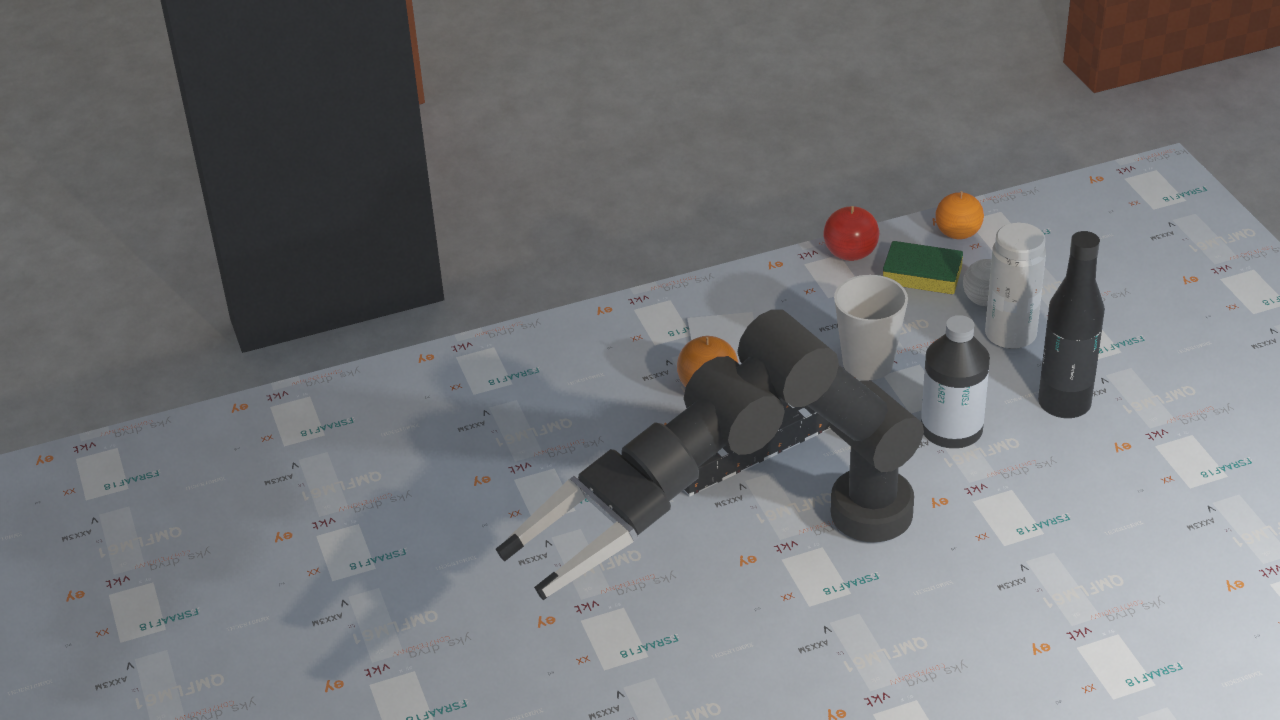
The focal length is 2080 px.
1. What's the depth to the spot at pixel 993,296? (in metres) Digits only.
2.39
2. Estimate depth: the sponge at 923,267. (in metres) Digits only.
2.51
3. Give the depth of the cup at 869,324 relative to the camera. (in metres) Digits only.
2.33
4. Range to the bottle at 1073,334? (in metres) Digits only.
2.26
